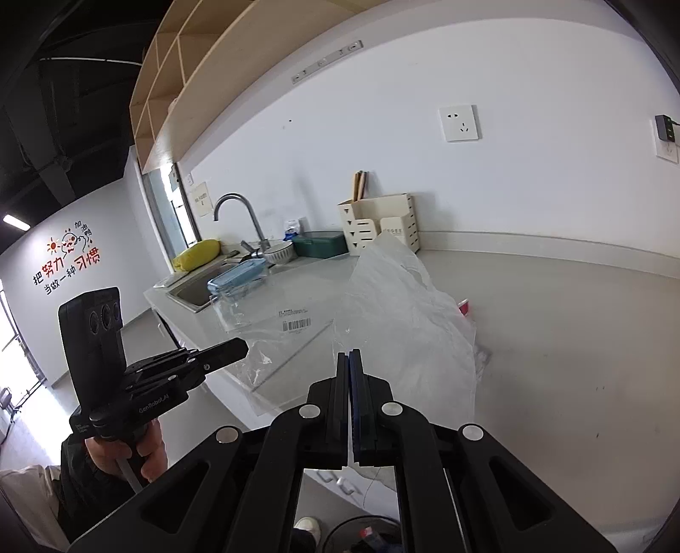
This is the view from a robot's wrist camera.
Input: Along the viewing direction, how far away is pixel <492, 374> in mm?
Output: 288 millimeters.
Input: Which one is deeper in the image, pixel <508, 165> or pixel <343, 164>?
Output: Pixel <343, 164>.
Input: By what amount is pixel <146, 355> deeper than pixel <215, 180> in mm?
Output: 1032 millimeters.
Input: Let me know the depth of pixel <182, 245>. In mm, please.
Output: 2547 millimeters.
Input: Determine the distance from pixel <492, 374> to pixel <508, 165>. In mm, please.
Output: 487 millimeters.
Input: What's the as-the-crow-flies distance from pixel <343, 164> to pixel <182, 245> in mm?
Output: 2554 millimeters.
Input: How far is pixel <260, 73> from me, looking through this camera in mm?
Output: 709 millimeters.
